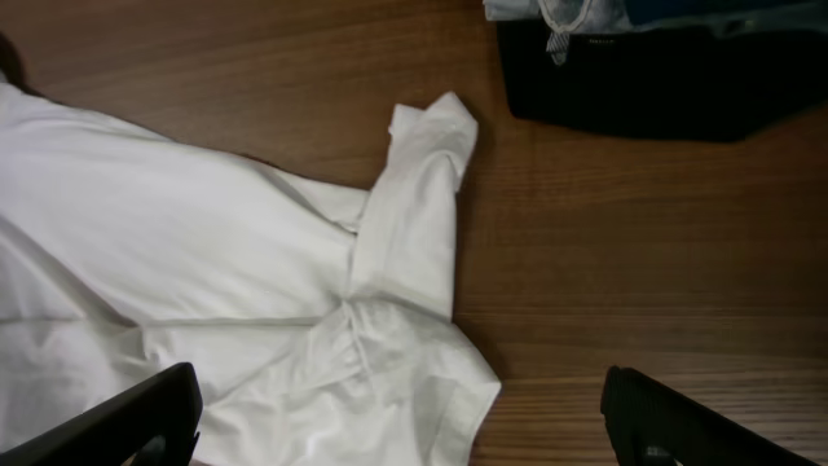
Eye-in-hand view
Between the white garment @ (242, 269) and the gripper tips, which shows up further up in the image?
The white garment @ (242, 269)
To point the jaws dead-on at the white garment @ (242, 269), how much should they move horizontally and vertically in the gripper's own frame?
5.2 inches left, 3.7 inches down
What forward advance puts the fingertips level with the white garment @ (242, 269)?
Approximately 8.5 inches
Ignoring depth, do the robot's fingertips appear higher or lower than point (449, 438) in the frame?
Higher
